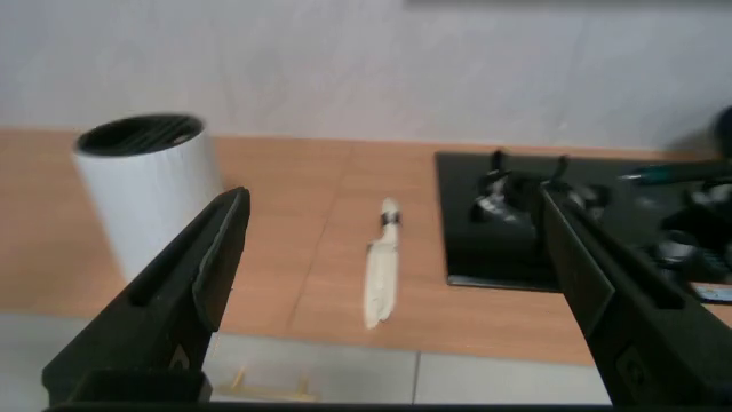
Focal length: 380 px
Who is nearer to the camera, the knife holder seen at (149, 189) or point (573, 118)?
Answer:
the knife holder seen at (149, 189)
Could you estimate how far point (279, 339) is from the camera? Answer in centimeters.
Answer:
around 45 centimeters
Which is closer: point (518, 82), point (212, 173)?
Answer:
point (212, 173)
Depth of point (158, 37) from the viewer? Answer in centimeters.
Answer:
around 86 centimeters
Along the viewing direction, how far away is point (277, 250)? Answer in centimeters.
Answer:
around 54 centimeters
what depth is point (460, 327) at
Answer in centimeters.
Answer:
around 43 centimeters
